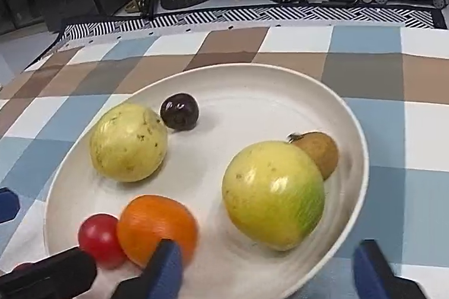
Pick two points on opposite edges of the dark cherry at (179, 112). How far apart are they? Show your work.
Real span ~ 2.6 cm
Edge pixels: (179, 93), (179, 130)
Apparent span = 130 - 93 = 37 px
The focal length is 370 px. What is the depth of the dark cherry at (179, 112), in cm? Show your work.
Depth = focal length * real span / apparent span = 370 * 2.6 / 37 = 26.0 cm
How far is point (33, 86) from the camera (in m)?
0.39
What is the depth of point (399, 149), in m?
0.22
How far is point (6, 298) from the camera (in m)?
0.09
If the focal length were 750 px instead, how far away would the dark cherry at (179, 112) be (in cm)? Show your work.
Depth = focal length * real span / apparent span = 750 * 2.6 / 37 = 52.7 cm
